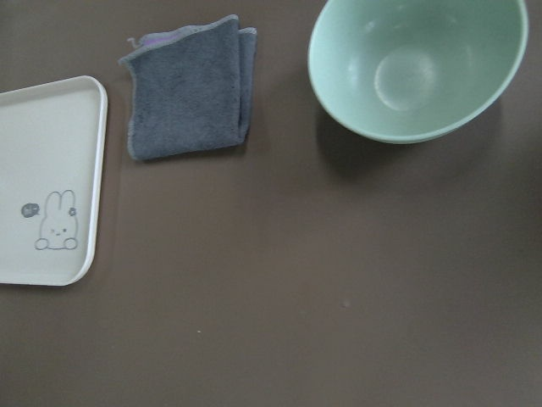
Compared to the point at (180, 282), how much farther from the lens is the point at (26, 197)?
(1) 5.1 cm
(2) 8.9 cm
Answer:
2
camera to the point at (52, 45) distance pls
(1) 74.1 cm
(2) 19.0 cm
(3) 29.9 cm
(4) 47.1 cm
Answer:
4
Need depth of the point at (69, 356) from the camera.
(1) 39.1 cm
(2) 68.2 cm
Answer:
1
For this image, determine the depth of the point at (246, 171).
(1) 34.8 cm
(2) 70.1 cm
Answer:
1
